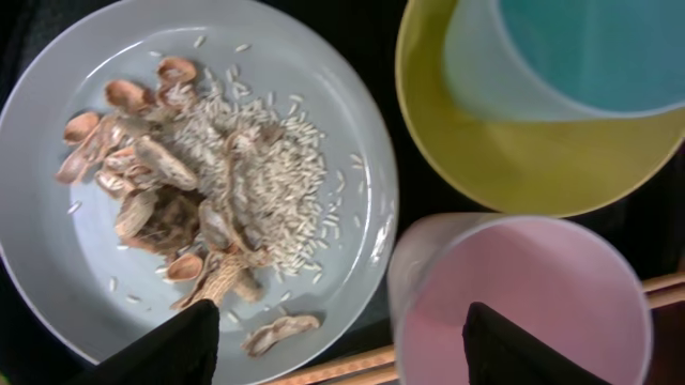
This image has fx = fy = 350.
Between the surface at 375,334 and the blue cup at 578,54, the distance is 17 centimeters.
Looking through the camera, the blue cup at 578,54 is about 16 centimeters away.
The yellow bowl at 503,160 lies at a distance from the surface at 337,141 of about 9 centimeters.
From the surface at 112,144 to the surface at 180,54 it is 6 centimeters.
The distance from the camera to the yellow bowl at 503,160 is 18 centimeters.
Measured from the camera, the surface at 459,143 is 18 centimeters away.
The surface at 375,334 appears at a camera distance of 19 centimeters.
